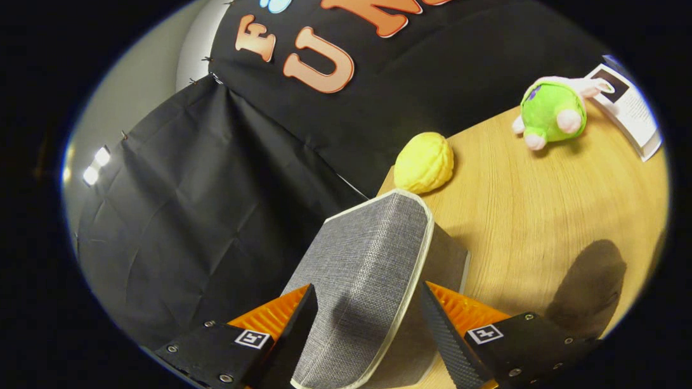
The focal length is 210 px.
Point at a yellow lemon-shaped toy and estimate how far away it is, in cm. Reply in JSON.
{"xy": [424, 162], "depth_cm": 43.7}
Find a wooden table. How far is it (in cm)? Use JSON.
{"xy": [527, 218], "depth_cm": 24.1}
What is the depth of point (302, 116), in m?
0.901
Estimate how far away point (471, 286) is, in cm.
25.2
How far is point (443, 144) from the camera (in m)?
0.442
